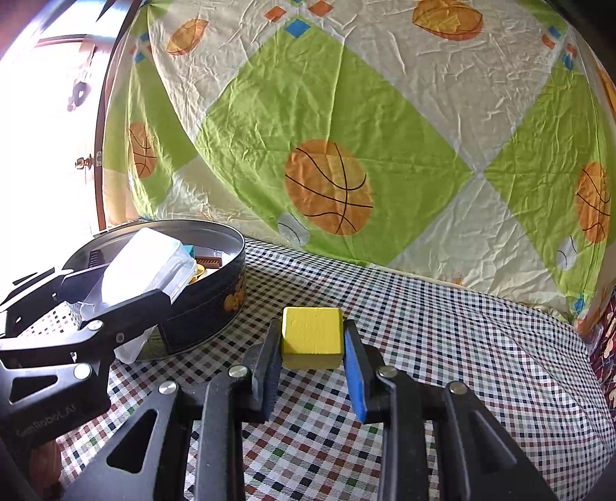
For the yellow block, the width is 29 millimetres.
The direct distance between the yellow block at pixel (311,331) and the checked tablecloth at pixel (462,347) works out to 245 millimetres.
